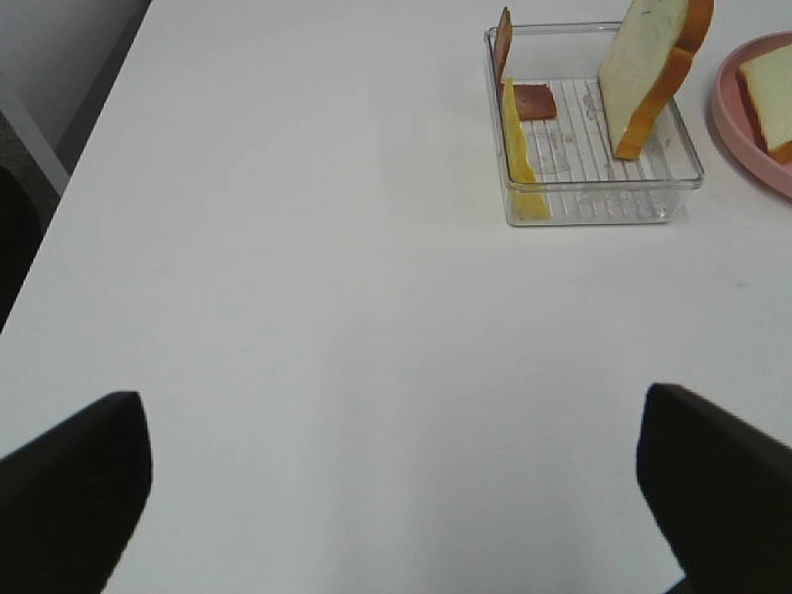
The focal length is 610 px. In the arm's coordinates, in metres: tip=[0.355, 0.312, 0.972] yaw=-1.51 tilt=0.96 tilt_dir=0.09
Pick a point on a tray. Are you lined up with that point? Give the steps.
Tray: at (587, 186)
Going straight down, the gripper lands at: (396, 591)
Error right in the picture ~ 0.129 m
Error up in the picture ~ 0.241 m
Picture right, in the arm's axes = (cos(yaw), sin(yaw)) = (cos(-1.51), sin(-1.51)) = (0.061, -0.998)
Picture up, in the arm's axes = (-sin(yaw), cos(yaw)) = (0.998, 0.061)
Move = error right * picture right + error up * picture up = 0.129 * (0.061, -0.998) + 0.241 * (0.998, 0.061) = (0.248, -0.114) m
Goal = tip + move = (0.355, 0.312) + (0.248, -0.114) = (0.603, 0.198) m
Distance to move = sqrt(0.248**2 + (-0.114)**2) = 0.273 m
Lined up (within 0.02 m)? 0.273 >= 0.02, so no
